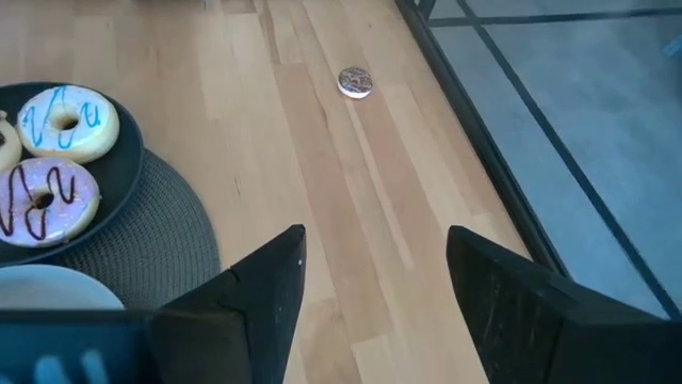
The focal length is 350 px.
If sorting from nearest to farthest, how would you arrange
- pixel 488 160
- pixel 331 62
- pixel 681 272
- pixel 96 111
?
pixel 96 111, pixel 488 160, pixel 331 62, pixel 681 272

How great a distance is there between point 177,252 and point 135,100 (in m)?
0.201

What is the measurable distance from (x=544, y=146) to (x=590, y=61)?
955 mm

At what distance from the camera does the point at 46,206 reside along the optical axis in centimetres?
30.0

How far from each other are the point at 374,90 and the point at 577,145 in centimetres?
182.4

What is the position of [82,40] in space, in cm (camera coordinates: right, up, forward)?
(-32.8, 19.1, 43.4)

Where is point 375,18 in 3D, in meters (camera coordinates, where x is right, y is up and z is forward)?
(0.059, 0.286, 0.573)

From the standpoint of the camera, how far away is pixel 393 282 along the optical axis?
1.200ft

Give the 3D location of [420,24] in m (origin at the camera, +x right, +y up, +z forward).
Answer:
(0.132, 0.276, 0.569)

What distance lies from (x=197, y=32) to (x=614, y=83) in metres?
2.612

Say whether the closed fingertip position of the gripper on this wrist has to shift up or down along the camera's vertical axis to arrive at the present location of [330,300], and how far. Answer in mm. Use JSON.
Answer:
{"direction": "down", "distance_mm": 91}

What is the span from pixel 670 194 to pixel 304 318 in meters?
2.299

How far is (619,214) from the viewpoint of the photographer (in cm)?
166.8

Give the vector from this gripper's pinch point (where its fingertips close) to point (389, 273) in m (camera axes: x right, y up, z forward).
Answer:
(0.042, -0.070, 0.260)

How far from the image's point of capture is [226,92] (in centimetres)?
44.1

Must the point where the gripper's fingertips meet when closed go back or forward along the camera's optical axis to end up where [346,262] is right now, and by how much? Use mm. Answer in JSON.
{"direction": "forward", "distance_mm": 257}

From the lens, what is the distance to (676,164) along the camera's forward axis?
6.278 ft

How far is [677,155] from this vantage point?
6.399 ft

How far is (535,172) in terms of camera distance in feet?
5.579

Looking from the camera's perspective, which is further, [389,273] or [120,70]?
[120,70]

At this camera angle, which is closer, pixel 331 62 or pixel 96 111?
pixel 96 111

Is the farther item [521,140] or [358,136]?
[521,140]

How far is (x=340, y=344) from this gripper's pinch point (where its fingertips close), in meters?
0.252

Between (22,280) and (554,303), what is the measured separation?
38.4 centimetres

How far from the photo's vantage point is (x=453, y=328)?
355 millimetres

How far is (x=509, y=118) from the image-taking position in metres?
1.852

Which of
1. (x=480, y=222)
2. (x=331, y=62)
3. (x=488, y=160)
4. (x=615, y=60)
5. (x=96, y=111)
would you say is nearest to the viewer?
(x=96, y=111)
